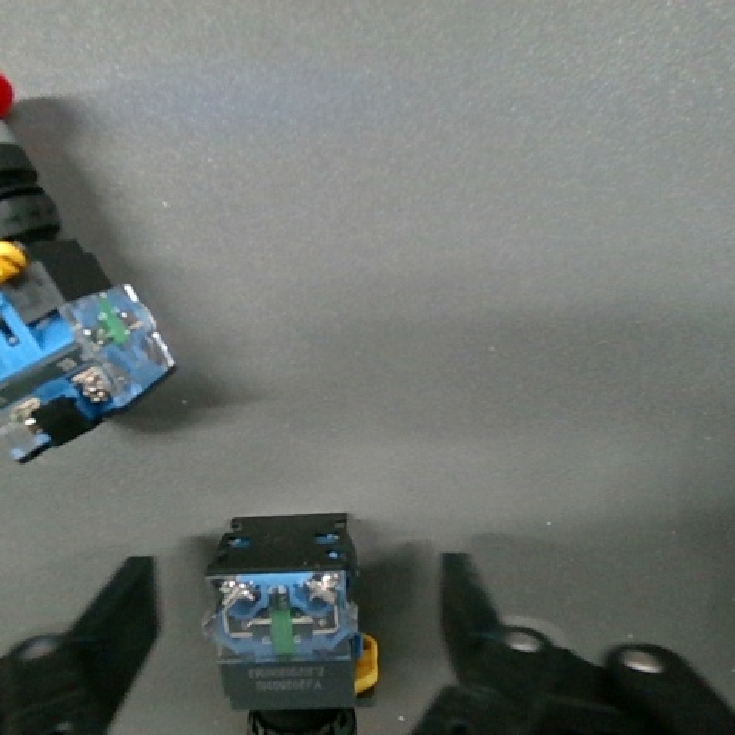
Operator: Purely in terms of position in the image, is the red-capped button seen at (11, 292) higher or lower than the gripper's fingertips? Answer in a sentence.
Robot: The red-capped button seen at (11, 292) is higher in the image.
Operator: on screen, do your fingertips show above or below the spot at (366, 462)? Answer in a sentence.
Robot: In the image, the fingertips are below the spot at (366, 462).
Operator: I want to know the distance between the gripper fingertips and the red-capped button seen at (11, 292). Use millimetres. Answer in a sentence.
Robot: That's about 107 mm.
